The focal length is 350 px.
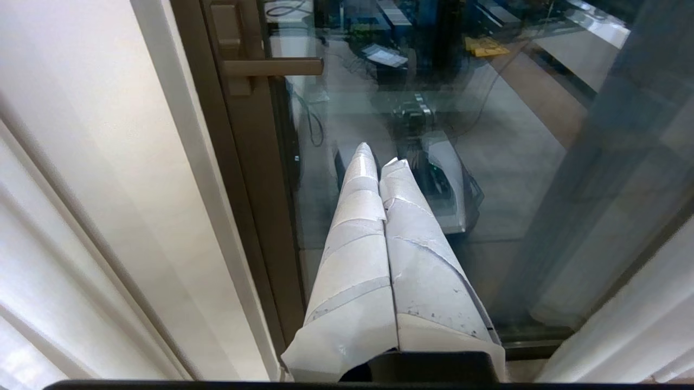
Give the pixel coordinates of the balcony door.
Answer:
(488, 163)

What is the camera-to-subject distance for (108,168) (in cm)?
39.9

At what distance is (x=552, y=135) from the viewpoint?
60.0cm

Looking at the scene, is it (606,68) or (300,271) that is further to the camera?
(300,271)

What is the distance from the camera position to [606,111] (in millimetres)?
574

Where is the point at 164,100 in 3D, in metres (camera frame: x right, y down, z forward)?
(-0.191, -0.103, 0.363)

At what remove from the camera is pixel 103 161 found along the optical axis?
39.1cm

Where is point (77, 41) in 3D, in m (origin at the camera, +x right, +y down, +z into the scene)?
(-0.240, -0.140, 0.309)

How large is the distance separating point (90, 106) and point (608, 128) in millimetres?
747

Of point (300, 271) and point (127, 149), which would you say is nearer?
point (127, 149)

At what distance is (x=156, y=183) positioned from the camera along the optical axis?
0.43 meters

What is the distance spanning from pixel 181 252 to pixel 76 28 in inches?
12.14

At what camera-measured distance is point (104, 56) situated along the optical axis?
0.32 m

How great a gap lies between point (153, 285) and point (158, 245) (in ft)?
0.31

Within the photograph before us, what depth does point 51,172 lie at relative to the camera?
0.39 metres

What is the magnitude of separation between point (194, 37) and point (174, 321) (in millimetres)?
479

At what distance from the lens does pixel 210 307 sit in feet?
2.03

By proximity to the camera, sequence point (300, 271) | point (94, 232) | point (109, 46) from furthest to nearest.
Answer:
point (300, 271) → point (94, 232) → point (109, 46)
